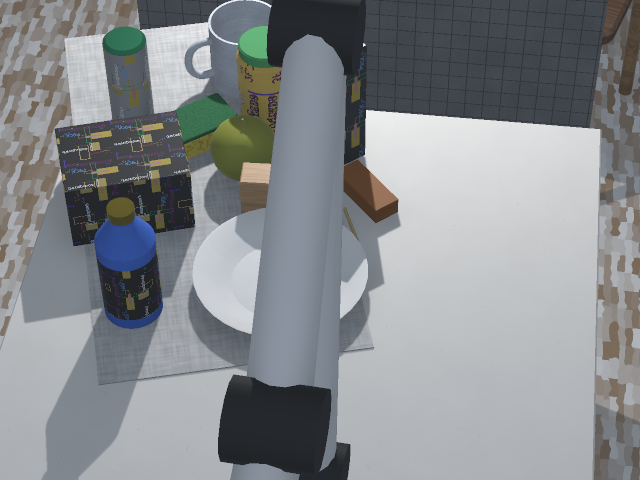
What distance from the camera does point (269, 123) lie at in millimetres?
2060

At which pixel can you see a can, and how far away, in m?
(127, 73), 2.028 m

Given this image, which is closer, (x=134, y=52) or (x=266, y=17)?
(x=134, y=52)

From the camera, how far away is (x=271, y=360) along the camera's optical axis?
114.3cm

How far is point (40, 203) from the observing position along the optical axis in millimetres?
3345

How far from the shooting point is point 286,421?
1.115 meters

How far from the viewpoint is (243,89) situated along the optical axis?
2036 millimetres

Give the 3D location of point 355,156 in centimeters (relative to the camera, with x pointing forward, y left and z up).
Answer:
(206.3, -4.4, 10.3)

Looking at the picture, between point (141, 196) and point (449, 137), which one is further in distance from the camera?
point (449, 137)

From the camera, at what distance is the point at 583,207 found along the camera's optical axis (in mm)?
2012

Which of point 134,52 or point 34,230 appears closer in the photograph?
point 134,52

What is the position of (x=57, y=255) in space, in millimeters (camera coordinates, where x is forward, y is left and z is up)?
(1965, 308, -18)

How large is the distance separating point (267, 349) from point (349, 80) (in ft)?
2.823

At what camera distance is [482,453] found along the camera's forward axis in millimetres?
1767

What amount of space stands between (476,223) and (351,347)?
9.59 inches

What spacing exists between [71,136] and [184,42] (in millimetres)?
311

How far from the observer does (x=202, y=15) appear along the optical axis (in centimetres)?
247.2

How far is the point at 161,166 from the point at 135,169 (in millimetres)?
30

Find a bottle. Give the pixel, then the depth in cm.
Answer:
(128, 267), 181.1 cm
